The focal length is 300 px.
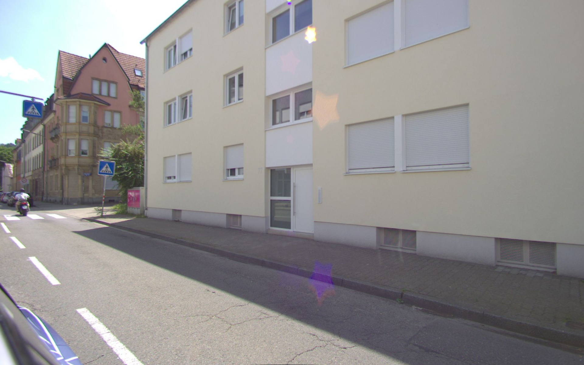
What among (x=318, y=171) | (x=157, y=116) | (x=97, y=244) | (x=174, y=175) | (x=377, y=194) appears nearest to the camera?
(x=377, y=194)

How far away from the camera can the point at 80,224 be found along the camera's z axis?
1496 cm

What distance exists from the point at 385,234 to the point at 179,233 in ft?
24.2

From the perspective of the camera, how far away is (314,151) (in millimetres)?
8696

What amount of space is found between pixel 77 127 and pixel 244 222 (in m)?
29.7

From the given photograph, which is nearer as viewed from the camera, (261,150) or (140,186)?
(261,150)

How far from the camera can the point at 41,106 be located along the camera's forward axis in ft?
52.0

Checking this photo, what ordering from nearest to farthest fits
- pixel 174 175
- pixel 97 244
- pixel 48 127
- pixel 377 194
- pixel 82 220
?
pixel 377 194
pixel 97 244
pixel 174 175
pixel 82 220
pixel 48 127

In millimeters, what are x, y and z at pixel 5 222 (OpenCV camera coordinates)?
(-14071, 1990, 15118)

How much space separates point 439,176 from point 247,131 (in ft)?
21.6

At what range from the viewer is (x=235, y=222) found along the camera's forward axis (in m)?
11.6

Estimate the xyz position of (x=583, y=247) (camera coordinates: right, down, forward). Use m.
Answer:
(4.74, 1.03, 4.86)

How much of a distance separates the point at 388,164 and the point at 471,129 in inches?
72.7

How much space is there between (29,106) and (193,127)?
9332 millimetres

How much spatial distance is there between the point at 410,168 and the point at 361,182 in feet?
3.94

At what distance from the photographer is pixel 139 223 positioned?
14672mm

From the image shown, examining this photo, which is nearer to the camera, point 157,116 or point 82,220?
point 157,116

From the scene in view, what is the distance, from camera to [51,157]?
128 feet

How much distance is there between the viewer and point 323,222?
8.42 meters

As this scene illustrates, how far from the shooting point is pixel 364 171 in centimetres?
775

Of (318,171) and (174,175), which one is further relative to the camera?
(174,175)

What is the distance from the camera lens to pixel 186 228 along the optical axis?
12.7 m

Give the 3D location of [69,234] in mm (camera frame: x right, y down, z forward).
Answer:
(-8246, 1935, 11464)
